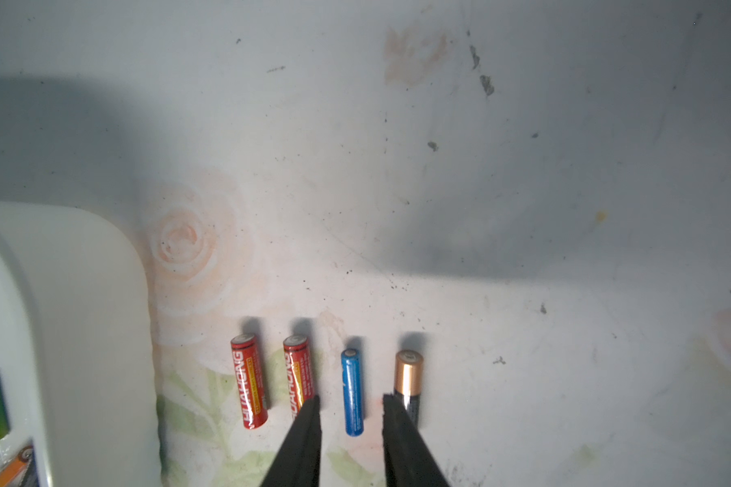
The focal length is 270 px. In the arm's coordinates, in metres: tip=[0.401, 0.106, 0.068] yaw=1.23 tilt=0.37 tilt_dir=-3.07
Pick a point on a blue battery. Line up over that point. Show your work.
Blue battery: at (350, 357)
Going straight down, the gripper lands at: (358, 334)
Gap right in the image: about -0.003 m
Gap up in the image: about -0.009 m
Image right, in the arm's axes = (cos(yaw), sin(yaw)) = (cos(1.23), sin(1.23)) = (0.334, 0.942)
Image up, in the arm's axes = (-sin(yaw), cos(yaw)) = (-0.942, 0.334)
Move = gap right * image right + gap up * image up = -0.003 * (0.334, 0.942) + (-0.009) * (-0.942, 0.334) = (0.007, -0.006) m
New position = tip + move = (0.401, 0.106) + (0.007, -0.006) = (0.408, 0.100) m
Distance to move = sqrt(0.007^2 + (-0.006)^2) = 0.009 m
Lined up before the move (within 0.02 m)? 0.009 < 0.02, so yes
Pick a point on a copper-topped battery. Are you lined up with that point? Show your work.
Copper-topped battery: at (407, 357)
Going straight down, the gripper lands at: (358, 334)
Gap right in the image: about 0.025 m
Gap up in the image: about -0.006 m
Image right, in the arm's axes = (cos(yaw), sin(yaw)) = (cos(1.23), sin(1.23)) = (0.334, 0.942)
Image up, in the arm's axes = (-sin(yaw), cos(yaw)) = (-0.942, 0.334)
Move = gap right * image right + gap up * image up = 0.025 * (0.334, 0.942) + (-0.006) * (-0.942, 0.334) = (0.014, 0.022) m
New position = tip + move = (0.401, 0.106) + (0.014, 0.022) = (0.415, 0.128) m
Distance to move = sqrt(0.014^2 + 0.022^2) = 0.026 m
Lined up (within 0.02 m)? 0.026 >= 0.02, so no
